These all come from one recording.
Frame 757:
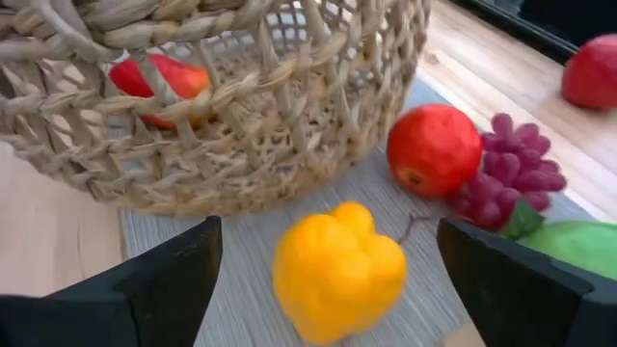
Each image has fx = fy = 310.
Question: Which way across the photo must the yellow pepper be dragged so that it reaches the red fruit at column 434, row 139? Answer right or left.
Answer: Right

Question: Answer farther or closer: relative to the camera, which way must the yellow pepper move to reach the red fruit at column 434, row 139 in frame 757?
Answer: Farther

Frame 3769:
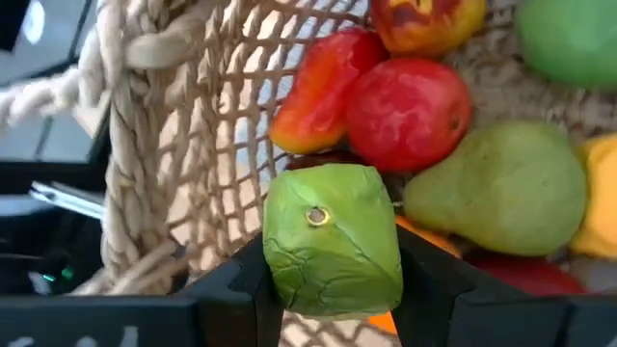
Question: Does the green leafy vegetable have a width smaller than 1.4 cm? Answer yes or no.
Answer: No

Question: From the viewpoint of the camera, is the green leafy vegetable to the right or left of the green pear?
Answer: Left

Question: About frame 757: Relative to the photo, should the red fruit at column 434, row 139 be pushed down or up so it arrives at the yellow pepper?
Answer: Down

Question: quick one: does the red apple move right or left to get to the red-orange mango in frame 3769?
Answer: Left

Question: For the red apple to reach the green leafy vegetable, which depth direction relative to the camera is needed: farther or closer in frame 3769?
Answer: Closer

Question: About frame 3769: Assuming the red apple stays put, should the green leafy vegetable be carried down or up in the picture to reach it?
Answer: Up

